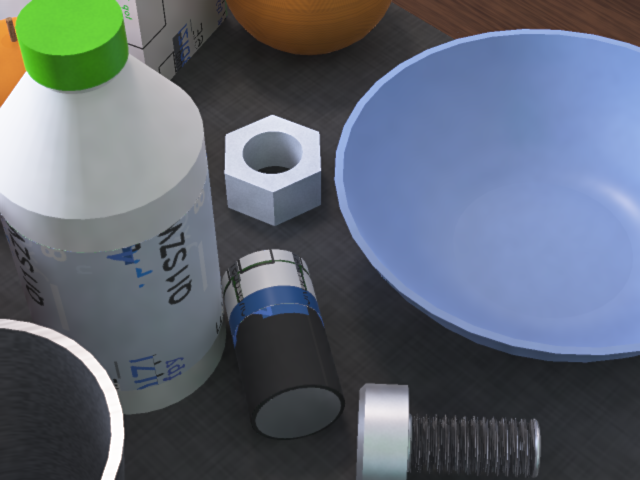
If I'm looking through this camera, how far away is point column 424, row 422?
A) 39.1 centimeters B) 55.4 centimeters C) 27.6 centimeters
A) 39.1 centimeters

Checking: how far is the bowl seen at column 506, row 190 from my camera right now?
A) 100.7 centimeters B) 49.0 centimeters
B) 49.0 centimeters

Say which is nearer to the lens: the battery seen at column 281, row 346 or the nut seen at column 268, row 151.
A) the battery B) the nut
A) the battery

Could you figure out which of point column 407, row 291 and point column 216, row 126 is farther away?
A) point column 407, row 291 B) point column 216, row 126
B) point column 216, row 126

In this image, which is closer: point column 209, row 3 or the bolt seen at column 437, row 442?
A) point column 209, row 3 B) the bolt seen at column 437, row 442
B) the bolt seen at column 437, row 442

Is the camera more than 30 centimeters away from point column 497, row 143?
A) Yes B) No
A) Yes

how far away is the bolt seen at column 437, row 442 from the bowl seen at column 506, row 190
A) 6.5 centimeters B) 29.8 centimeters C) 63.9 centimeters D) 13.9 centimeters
D) 13.9 centimeters

